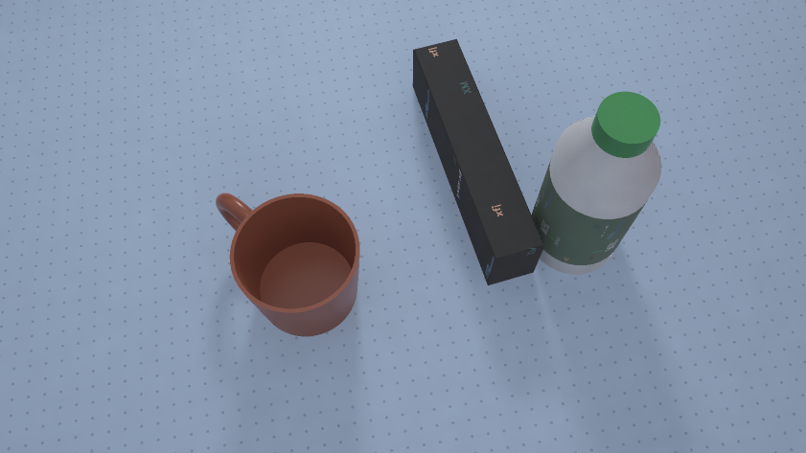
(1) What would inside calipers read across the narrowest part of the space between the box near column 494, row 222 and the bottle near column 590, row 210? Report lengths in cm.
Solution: 0.5
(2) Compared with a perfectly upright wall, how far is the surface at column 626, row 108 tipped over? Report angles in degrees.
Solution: 90
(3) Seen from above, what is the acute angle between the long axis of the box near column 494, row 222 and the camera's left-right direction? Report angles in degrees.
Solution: 73
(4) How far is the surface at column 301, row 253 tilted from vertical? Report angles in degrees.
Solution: 90
